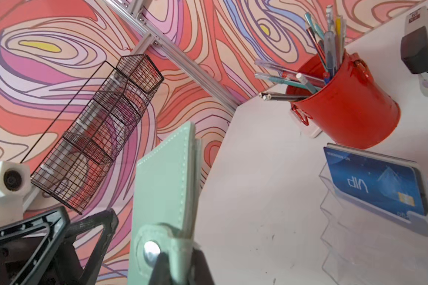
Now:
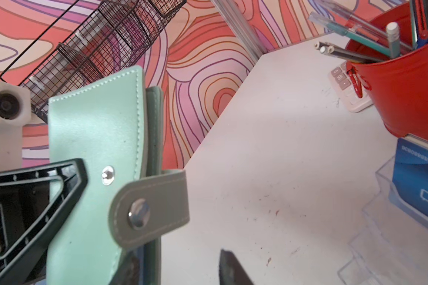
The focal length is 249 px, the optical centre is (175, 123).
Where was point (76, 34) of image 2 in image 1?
[77, 122]
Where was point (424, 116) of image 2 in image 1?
[353, 129]
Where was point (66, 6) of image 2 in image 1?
[67, 101]
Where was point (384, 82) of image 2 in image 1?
[317, 111]
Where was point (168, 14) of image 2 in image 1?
[151, 91]
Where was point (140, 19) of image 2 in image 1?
[129, 99]
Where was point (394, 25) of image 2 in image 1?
[300, 75]
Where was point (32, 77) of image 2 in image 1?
[43, 165]
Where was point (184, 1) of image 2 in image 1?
[162, 78]
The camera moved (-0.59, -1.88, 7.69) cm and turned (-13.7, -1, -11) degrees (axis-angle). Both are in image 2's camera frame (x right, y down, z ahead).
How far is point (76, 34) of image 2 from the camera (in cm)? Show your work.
Match in image 1: (77, 122)
Lens distortion: small, but non-square pixels can throw off triangulation
Depth by eye ≈ 54.2 cm
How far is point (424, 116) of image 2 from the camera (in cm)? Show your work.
Match in image 1: (353, 129)
Lens distortion: small
Corrected for the turn = (353, 129) rotated by (13.7, 1, 11) degrees = (362, 104)
Disparity in x = 362 − 424 = -62 px
Pixels from centre = 362 − 175 = 187 px
Depth = (focal length × move right − pixels from centre × move ahead) ÷ disparity = (249 × (-0.59) − 187 × 7.69) ÷ (-62) = (-146.91 − 1438.03) ÷ (-62) = -1584.94 ÷ (-62) = 25.6 cm
